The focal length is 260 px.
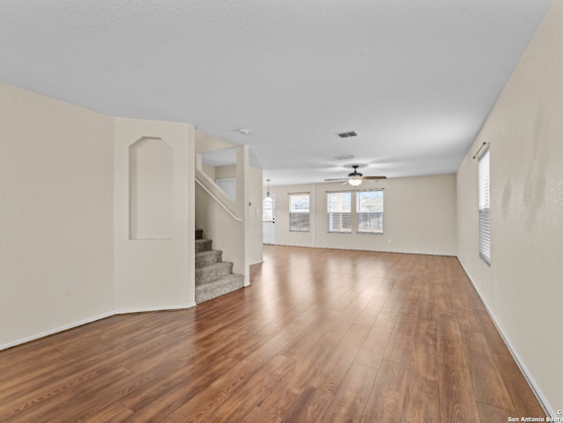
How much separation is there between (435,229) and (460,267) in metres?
2.08

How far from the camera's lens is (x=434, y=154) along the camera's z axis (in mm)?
5110

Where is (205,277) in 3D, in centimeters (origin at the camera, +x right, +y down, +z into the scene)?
(-123, 108, 428)

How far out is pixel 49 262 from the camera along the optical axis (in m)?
2.82

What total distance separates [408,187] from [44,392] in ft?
28.6

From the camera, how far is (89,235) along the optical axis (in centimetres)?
315

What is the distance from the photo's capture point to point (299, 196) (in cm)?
1023

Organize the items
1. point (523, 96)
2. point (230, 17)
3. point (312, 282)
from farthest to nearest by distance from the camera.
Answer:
point (312, 282)
point (523, 96)
point (230, 17)

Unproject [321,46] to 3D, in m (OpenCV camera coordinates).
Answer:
(0.29, -1.19, 1.88)

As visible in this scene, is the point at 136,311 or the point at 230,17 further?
the point at 136,311

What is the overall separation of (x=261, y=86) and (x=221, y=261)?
3342 millimetres

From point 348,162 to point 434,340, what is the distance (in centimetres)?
422

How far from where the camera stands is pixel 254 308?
3.55 m

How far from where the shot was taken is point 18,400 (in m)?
1.83

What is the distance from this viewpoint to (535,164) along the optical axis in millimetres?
1764

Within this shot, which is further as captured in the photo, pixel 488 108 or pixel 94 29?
pixel 488 108

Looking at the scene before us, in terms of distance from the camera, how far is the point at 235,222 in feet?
15.5

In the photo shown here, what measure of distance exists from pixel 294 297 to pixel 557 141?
334 centimetres

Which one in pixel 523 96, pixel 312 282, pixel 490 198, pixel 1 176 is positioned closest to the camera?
pixel 523 96

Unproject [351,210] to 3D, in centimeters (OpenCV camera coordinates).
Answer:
(249, -3, 916)

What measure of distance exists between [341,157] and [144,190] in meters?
3.72

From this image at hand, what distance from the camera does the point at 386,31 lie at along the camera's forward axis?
170 cm

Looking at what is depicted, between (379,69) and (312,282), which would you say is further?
(312,282)
